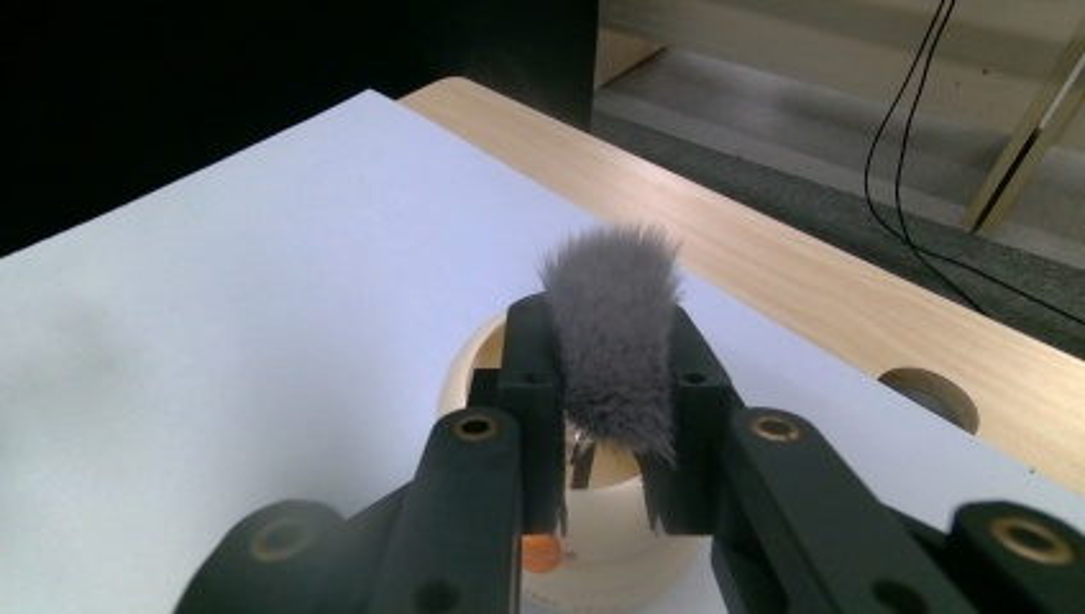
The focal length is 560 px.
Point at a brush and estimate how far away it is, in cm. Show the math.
Pixel: (597, 310)
Opposite edges: (559, 345), (669, 345)
Apparent size = 669 - 559 = 110 px
Real size ≈ 1.7 cm
Distance = focal length · real size / apparent size = 560 · 1.7 / 110 = 8.7 cm
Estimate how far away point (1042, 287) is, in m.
1.18
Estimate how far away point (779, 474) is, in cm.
6.1
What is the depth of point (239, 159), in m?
0.50
